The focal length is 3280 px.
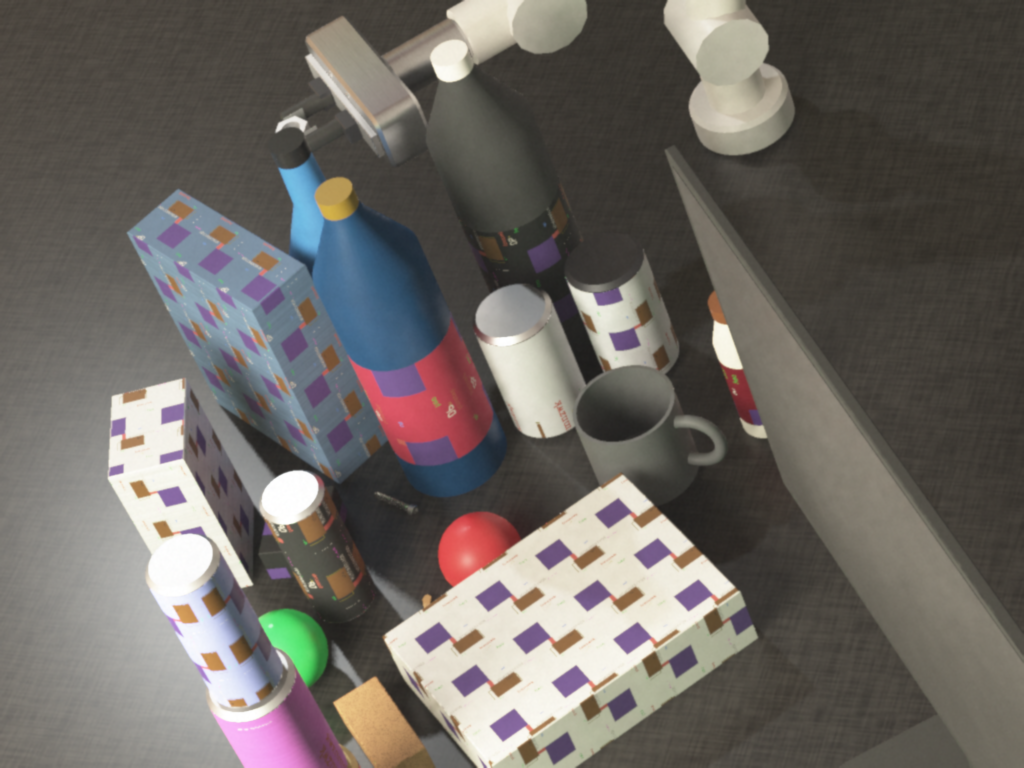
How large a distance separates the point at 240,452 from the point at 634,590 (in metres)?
0.454

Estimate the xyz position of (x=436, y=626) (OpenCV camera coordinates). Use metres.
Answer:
(-0.058, 0.185, 2.497)

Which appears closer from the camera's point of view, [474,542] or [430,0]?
[474,542]

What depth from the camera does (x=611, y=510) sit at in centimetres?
252.4

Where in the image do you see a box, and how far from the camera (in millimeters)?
[259, 334], 2589 millimeters

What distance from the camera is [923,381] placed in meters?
2.599

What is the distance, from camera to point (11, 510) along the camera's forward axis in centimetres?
280.3

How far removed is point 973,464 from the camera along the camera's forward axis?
8.290ft

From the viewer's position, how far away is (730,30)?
2.742 m

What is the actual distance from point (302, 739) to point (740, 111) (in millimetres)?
791

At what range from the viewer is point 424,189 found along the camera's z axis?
2.925 meters

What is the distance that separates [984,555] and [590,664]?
1.015ft

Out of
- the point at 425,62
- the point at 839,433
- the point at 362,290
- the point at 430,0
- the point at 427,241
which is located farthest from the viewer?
the point at 430,0

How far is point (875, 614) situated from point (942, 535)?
409 millimetres

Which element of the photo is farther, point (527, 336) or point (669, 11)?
point (669, 11)

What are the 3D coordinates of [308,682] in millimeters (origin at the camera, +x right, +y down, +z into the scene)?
(-158, 232, 2543)

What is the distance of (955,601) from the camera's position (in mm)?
1937

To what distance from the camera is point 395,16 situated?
3102 millimetres
